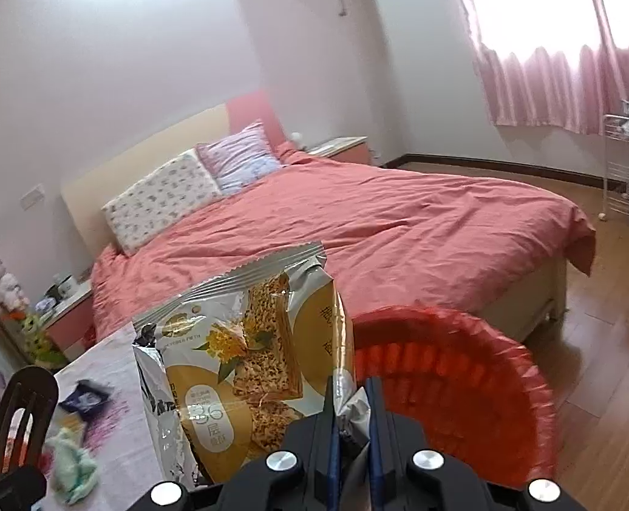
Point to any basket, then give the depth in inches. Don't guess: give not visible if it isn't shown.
453,379, 12.3 inches
